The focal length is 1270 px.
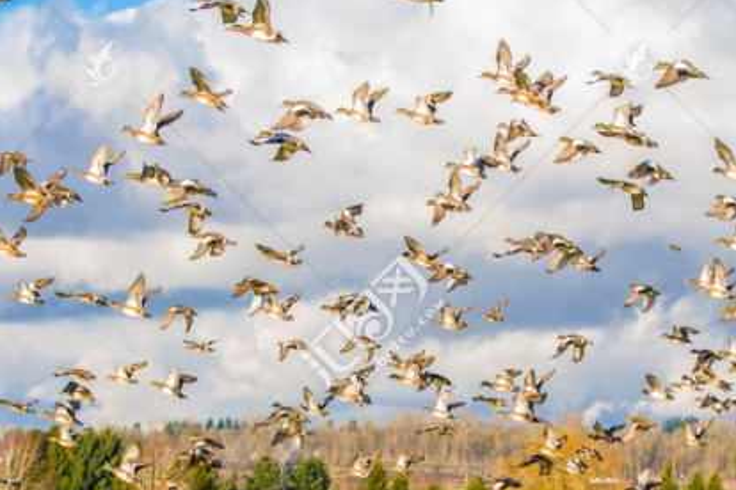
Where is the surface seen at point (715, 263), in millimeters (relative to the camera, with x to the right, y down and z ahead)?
(7767, 429, 28339)

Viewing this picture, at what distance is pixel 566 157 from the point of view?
2685cm

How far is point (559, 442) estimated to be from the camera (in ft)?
89.7

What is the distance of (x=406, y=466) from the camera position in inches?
1085

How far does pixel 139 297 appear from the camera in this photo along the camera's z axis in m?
25.7

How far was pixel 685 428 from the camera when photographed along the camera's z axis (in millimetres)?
29897

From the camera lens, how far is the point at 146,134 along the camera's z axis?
23.7 m

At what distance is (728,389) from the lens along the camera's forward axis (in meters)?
29.2

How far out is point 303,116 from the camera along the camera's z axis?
987 inches

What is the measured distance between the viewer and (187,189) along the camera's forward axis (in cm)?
2518
